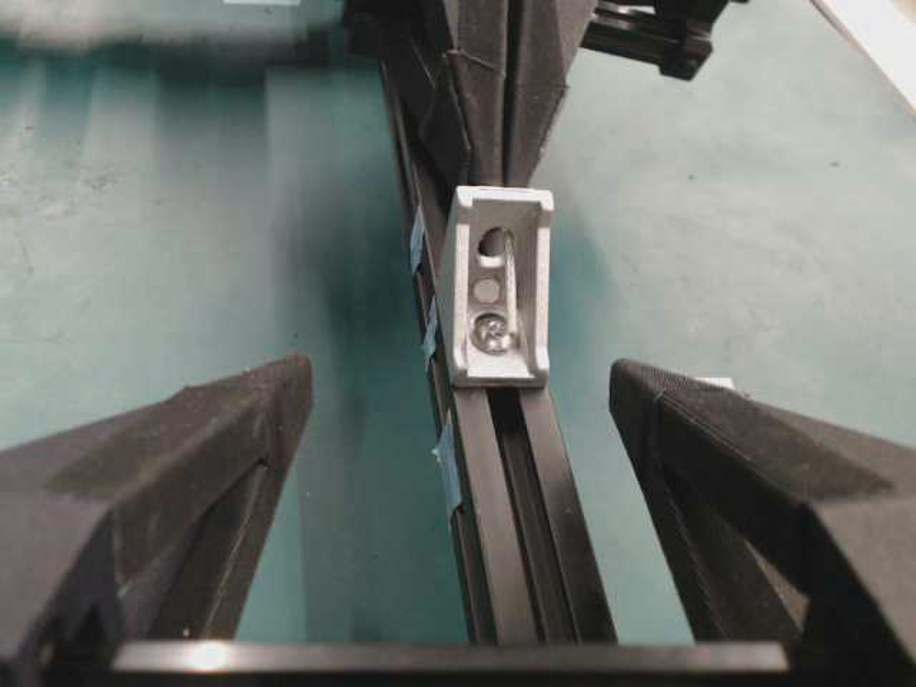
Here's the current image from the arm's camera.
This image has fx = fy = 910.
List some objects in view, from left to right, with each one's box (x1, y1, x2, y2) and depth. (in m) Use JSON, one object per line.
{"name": "black aluminum extrusion rail", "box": [382, 66, 615, 644], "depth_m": 0.147}
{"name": "blue tape piece", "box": [409, 205, 425, 273], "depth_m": 0.211}
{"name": "blue tape piece", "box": [422, 296, 438, 369], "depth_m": 0.195}
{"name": "blue tape piece", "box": [434, 414, 462, 527], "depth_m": 0.177}
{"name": "silver metal corner bracket", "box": [437, 186, 554, 388], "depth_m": 0.183}
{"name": "metal screw", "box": [474, 313, 514, 355], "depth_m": 0.177}

